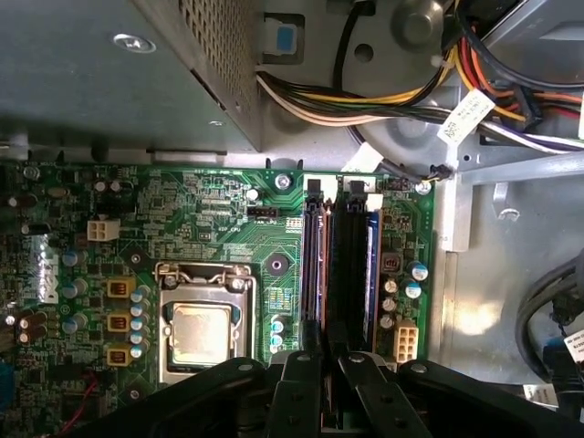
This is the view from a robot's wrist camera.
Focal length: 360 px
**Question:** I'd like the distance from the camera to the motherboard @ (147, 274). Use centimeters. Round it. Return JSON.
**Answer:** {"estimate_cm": 19}

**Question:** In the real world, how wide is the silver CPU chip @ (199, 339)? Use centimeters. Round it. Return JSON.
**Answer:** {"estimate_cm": 3}

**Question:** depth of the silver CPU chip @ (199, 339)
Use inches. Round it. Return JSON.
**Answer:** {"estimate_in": 7}

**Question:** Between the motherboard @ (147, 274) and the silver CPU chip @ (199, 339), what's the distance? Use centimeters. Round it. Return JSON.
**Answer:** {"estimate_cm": 4}

